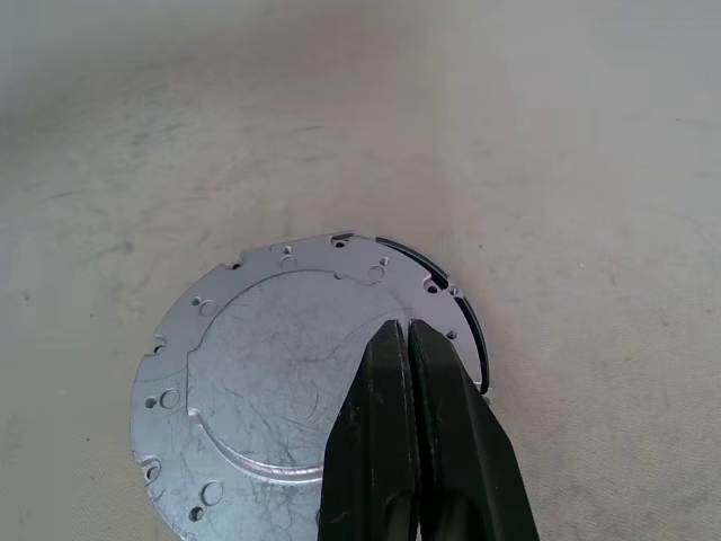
Input: I need to know which is nearer the camera, the round silver-grey metal lid at (264, 372) or the surface at (650, 388).
Options: the surface at (650, 388) | the round silver-grey metal lid at (264, 372)
Output: the round silver-grey metal lid at (264, 372)
Input: how far away is the surface at (113, 291) from the camera in this shot
Options: 44.4 cm | 70.2 cm | 17.7 cm | 28.0 cm
Output: 17.7 cm
Input: Q: distance between the round silver-grey metal lid at (264, 372) and the surface at (429, 275)?
Options: 2.3 cm | 7.8 cm | 3.4 cm | 5.2 cm
Output: 5.2 cm
Input: Tell me how far it is between the surface at (113, 291) and the surface at (650, 388).
Options: 9.4 cm | 19.1 cm | 38.8 cm | 78.8 cm
Output: 19.1 cm
